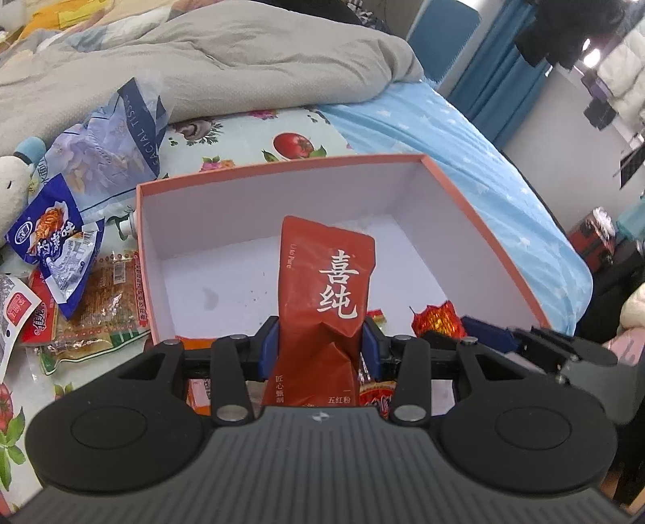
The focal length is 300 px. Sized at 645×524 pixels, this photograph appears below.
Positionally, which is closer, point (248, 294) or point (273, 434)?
point (273, 434)

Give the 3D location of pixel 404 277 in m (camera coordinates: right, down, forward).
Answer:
(0.108, 0.032, 0.385)

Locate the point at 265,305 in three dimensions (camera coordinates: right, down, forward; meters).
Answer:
(-0.060, 0.055, 0.314)

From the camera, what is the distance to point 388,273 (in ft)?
1.253

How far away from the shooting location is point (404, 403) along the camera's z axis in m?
0.064

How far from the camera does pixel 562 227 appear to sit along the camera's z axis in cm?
172.0

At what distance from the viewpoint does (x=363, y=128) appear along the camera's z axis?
21.71 inches

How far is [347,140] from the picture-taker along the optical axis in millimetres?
514

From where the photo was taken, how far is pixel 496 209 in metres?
0.541

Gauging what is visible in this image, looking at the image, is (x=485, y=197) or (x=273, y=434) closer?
(x=273, y=434)

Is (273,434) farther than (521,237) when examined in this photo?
No

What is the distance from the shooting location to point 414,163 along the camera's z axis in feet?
1.181

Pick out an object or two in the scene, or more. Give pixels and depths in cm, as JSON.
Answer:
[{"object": "red pouch", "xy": [327, 290], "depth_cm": 15.6}]

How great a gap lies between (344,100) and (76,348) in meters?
0.627

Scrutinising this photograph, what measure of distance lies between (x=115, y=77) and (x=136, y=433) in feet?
1.842

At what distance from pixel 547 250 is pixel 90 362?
807 millimetres

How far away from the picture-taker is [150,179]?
29.9 cm

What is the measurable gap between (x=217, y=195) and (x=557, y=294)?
1.977 feet
